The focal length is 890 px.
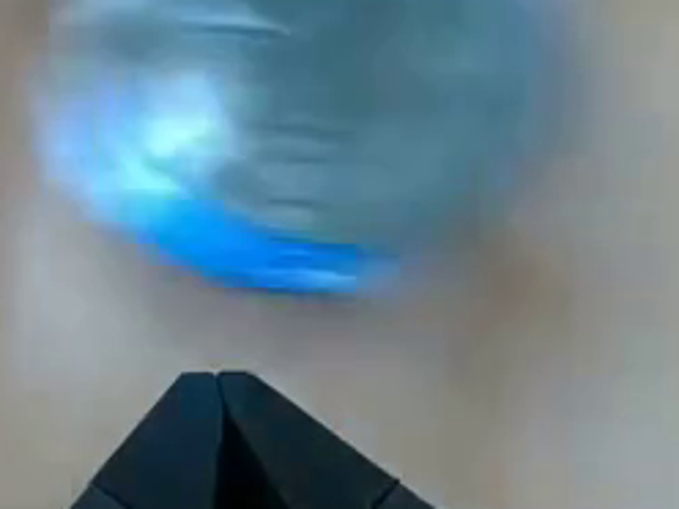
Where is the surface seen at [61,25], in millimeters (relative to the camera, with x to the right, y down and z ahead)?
(-57, -47, 175)

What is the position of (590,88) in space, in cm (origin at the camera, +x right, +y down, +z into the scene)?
(5.2, -3.6, 20.7)

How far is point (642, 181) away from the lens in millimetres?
202

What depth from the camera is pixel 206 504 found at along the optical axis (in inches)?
2.76

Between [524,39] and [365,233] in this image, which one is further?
[524,39]

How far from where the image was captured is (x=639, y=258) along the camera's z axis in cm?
19.5

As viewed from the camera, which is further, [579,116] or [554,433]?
[579,116]

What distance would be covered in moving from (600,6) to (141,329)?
0.13 metres

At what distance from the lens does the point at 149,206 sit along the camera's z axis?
16.5 centimetres

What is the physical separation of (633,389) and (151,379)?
9.2 cm

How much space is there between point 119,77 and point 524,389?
0.10 m

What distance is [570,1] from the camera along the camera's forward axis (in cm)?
21.4

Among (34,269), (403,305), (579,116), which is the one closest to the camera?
(34,269)

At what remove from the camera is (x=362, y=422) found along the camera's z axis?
0.17 meters

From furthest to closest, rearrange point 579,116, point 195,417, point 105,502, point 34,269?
point 579,116
point 34,269
point 195,417
point 105,502

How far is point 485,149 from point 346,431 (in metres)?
0.07

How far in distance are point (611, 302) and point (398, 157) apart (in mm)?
50

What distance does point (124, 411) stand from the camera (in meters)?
0.15

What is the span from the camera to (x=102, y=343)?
156 millimetres

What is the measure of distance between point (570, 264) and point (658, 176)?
30mm

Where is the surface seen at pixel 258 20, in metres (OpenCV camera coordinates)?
(-0.017, -0.049, 0.186)

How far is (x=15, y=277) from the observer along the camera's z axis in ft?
0.51

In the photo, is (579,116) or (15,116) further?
(579,116)
